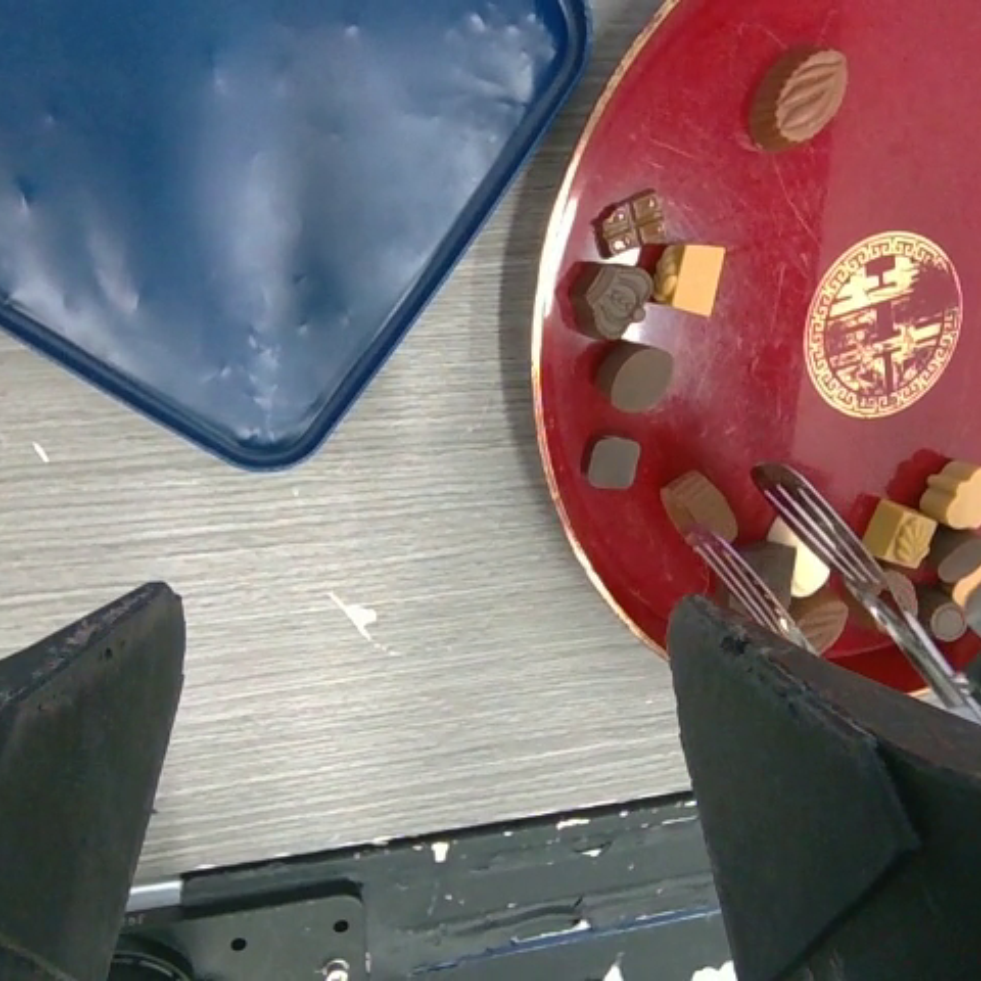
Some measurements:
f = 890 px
If you push the illegible gold emblem toward the centre of the photo, on which side of it are you, left or right?
Right

Is it wrong to say that the blue lid sits left of the illegible gold emblem from the camera's point of view?
No

Which direction, right or left, would you tug the blue lid to get it nearer the middle of the image?
Right

